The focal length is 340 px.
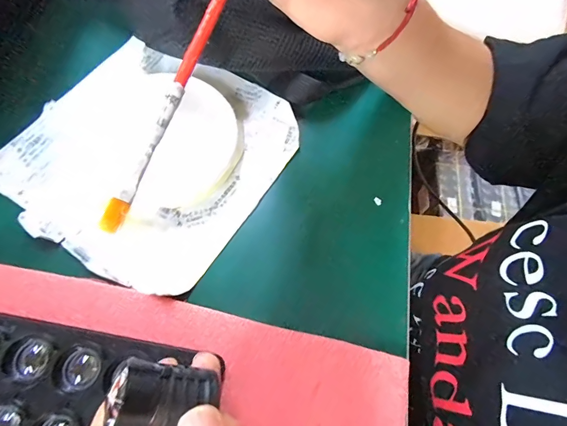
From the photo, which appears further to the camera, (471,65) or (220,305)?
(471,65)

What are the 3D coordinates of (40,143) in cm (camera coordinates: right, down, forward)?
(-19.9, -5.7, 27.8)

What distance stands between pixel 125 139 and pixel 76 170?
0.148 ft

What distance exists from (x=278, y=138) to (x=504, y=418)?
24.7 cm

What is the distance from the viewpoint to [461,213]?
789 millimetres

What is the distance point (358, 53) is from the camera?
0.228m

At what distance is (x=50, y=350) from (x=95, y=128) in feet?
0.599

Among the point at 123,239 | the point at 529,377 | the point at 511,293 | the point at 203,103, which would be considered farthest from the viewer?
the point at 203,103

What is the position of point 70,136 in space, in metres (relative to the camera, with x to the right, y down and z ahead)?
(-0.179, -0.064, 0.284)

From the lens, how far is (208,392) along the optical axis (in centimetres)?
11.8

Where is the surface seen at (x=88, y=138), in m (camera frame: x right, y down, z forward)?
(-0.165, -0.063, 0.286)

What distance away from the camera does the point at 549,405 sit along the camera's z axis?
0.616ft

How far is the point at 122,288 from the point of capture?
0.232 m

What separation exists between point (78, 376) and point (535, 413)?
253mm

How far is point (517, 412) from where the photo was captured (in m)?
0.197

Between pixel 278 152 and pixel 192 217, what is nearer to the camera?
pixel 192 217

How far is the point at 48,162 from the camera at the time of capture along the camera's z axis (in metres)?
0.274

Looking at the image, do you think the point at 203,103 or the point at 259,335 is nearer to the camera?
the point at 259,335

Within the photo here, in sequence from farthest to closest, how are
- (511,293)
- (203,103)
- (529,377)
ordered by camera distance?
(203,103), (511,293), (529,377)

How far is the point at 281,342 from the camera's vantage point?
8.72 inches

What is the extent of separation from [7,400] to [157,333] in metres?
0.077

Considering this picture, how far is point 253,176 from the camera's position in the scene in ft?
0.908

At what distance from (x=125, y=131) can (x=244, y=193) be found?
118 millimetres
